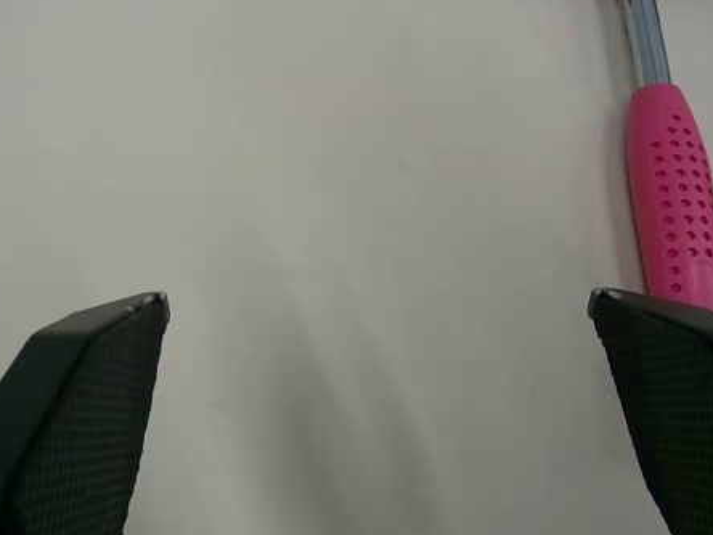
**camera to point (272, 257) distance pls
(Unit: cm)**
16.9 cm

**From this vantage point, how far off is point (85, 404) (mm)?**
69 mm

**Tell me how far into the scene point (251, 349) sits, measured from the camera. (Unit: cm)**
16.0 cm

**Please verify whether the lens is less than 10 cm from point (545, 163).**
nope

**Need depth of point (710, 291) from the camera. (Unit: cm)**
16.1 cm

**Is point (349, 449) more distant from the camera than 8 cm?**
yep

